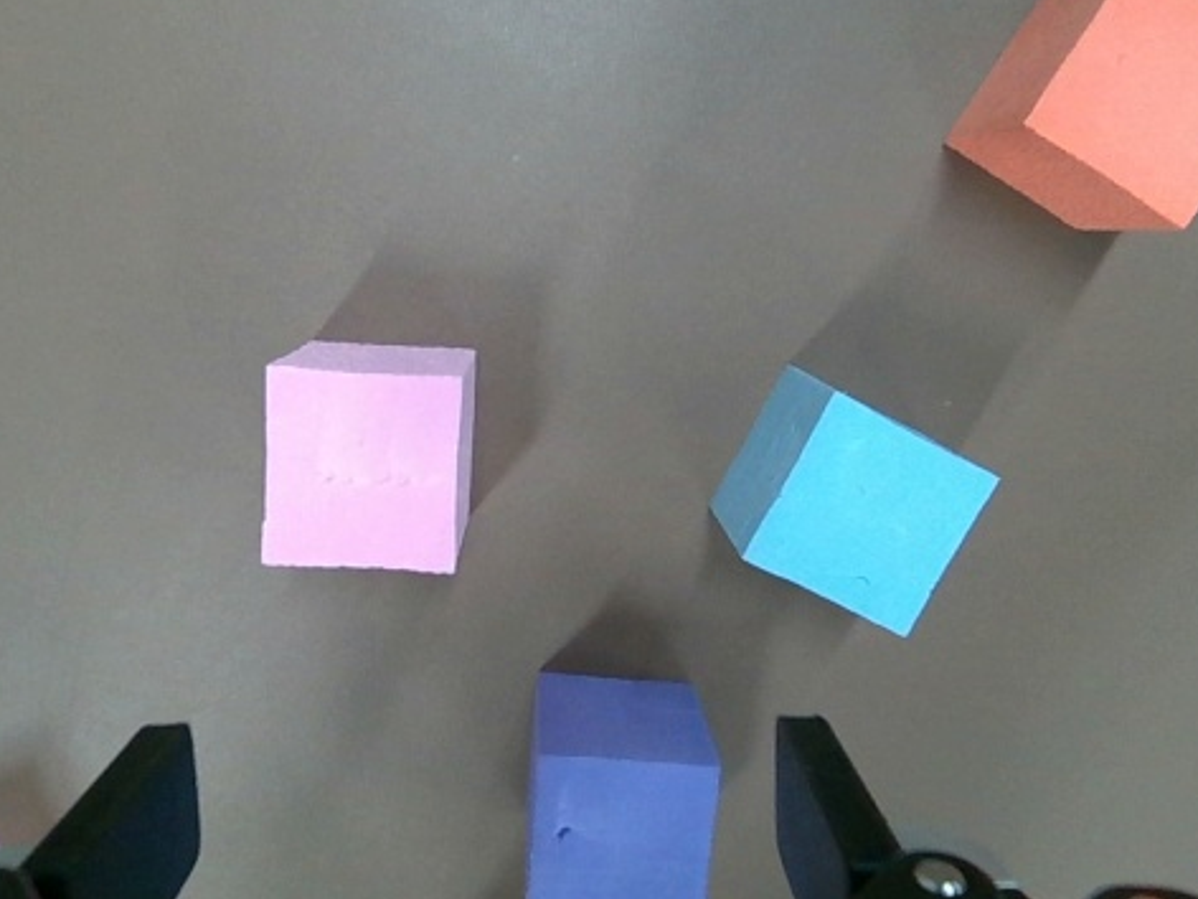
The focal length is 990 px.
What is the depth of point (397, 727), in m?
0.376
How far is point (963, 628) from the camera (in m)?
0.370
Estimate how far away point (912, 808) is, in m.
0.382
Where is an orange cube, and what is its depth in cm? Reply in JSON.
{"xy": [1135, 82], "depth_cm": 28.3}
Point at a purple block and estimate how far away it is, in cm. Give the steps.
Location: (628, 763)
Edge pixels: (532, 796), (715, 807)
Size in the image = √((715 − 532)² + (807 − 796)²) = 183 px
Actual size ≈ 5.9 cm
Distance = focal length × actual size ÷ size in the image = 990 × 5.9 ÷ 183 = 31.9 cm
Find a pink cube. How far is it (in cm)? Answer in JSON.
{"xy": [369, 476], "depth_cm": 30.0}
